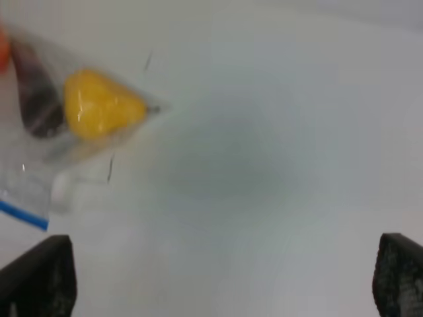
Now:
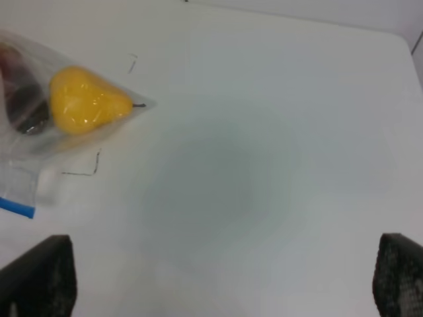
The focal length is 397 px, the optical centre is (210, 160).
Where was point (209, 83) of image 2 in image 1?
[226, 83]
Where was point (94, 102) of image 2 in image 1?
[108, 107]
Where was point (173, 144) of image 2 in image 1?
[188, 149]
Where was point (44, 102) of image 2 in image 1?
[59, 106]
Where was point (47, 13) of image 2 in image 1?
[62, 11]
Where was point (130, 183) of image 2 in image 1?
[144, 191]
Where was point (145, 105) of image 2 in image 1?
[159, 107]
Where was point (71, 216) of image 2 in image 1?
[85, 226]
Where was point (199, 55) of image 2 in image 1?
[216, 52]
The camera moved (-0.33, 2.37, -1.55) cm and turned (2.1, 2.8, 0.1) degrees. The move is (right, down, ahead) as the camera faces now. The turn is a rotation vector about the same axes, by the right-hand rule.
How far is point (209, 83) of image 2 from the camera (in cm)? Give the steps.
Match in image 1: (226, 83)
Lens distortion: small
Without the rotation = (226, 83) rotated by (-2.1, -2.8, -0.1) degrees = (206, 98)
Shift in y = 98 - 83 = 15 px
Pixels from centre = 98 - 160 = -62 px
Depth = (focal length * move down - pixels from centre * move ahead) / shift = (397 * 2.37 - (-62) * (-1.55)) / 15 = (940.89 - 96.1) / 15 = 844.79 / 15 = 56.3 cm
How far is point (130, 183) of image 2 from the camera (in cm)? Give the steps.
Match in image 1: (144, 191)
Lens distortion: small
Without the rotation = (144, 191) rotated by (-2.1, -2.8, -0.1) degrees = (124, 206)
Shift in y = 206 - 183 = 23 px
Pixels from centre = 206 - 160 = 46 px
Depth = (focal length * move down - pixels from centre * move ahead) / shift = (397 * 2.37 - 46 * (-1.55)) / 23 = (940.89 - (-71.3)) / 23 = 1012.19 / 23 = 44.0 cm
